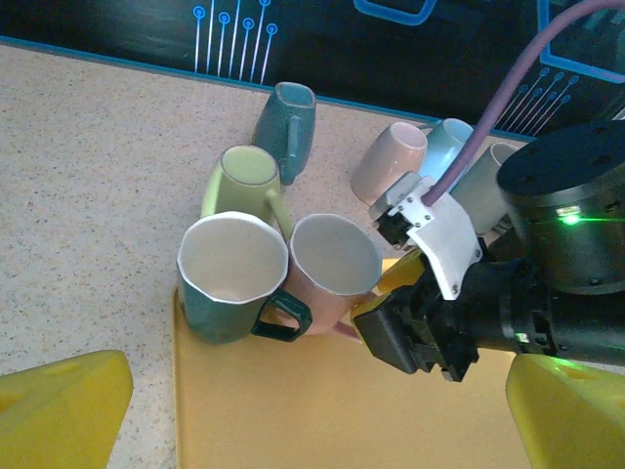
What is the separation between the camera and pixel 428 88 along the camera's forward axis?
72.0 centimetres

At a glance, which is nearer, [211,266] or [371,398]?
[211,266]

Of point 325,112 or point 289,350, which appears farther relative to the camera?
point 325,112

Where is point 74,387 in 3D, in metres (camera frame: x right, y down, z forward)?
(-0.047, 0.030, 0.074)

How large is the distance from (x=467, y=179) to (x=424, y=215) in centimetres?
34.2

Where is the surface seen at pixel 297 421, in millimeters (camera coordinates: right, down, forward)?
(-13, 166, 335)

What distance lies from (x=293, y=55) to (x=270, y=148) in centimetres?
24.1

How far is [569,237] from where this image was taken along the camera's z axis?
6.40 inches

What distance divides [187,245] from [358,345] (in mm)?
210

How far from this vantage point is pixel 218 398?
0.328 meters

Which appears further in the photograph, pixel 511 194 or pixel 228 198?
pixel 228 198

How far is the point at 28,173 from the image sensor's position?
41.3 cm

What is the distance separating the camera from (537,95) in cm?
75.8

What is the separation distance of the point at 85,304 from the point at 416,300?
0.295 metres

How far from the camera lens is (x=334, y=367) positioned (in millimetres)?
376

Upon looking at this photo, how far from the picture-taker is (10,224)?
372 mm

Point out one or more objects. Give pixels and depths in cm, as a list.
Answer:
- teal mug (288,122): 46.0 cm
- pink mug (332,259): 33.0 cm
- yellow-green mug (244,176): 36.0 cm
- dark green mug (230,269): 33.0 cm

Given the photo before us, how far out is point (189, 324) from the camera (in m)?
0.324
